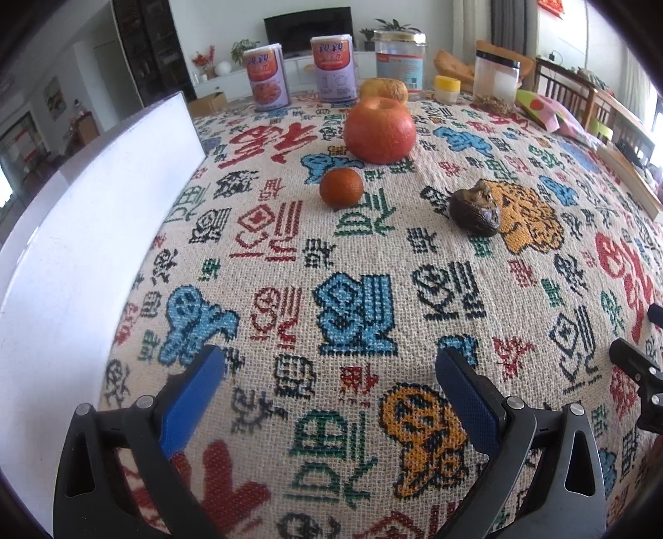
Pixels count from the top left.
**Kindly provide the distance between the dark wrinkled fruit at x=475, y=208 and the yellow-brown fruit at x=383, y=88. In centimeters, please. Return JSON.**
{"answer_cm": 24.1}

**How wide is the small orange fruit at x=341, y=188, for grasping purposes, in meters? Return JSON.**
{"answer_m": 0.032}

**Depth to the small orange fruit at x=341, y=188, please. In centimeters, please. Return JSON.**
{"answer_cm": 17.2}

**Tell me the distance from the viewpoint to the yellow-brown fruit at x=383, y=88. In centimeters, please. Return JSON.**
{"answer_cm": 27.0}

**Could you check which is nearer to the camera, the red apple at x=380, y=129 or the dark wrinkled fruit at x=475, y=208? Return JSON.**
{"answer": "dark wrinkled fruit"}

